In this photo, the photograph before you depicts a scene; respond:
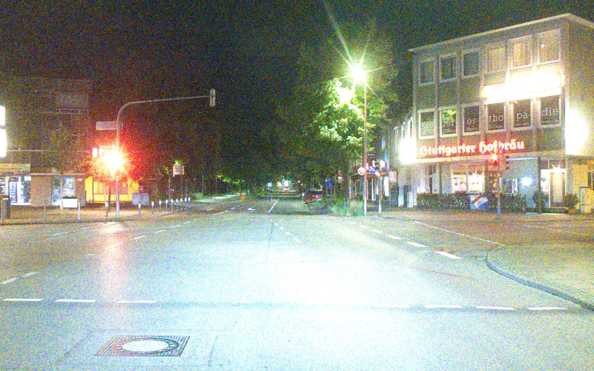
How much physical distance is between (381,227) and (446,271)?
14.8 metres

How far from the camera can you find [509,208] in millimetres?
38787

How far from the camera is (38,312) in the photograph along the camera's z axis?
7.54 meters

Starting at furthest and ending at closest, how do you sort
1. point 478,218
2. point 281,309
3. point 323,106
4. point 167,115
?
point 167,115, point 323,106, point 478,218, point 281,309

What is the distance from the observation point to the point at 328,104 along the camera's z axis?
130 feet

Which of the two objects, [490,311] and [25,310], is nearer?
[25,310]

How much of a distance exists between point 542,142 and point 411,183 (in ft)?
49.4

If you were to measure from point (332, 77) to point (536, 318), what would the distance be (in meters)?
35.5

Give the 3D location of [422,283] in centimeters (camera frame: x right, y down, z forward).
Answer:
(209, 155, 1047)

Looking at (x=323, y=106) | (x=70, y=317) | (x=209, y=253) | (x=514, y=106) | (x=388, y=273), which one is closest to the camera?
(x=70, y=317)

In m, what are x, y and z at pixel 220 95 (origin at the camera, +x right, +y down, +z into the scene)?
(-4.09, -4.59, 33.31)

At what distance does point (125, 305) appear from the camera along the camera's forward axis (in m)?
8.14

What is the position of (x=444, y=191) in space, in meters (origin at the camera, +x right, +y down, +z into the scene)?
(9.87, 0.38, 42.28)

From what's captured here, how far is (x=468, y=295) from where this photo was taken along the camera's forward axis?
936 centimetres

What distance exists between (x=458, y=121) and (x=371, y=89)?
18.6 ft

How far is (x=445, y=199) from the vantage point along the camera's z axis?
39460mm

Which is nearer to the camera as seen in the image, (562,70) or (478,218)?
(478,218)

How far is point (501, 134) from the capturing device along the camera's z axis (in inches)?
1448

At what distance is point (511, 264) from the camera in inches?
489

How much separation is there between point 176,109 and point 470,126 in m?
32.5

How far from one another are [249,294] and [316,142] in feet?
104

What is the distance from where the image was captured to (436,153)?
3967cm

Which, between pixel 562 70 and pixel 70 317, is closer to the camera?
pixel 70 317
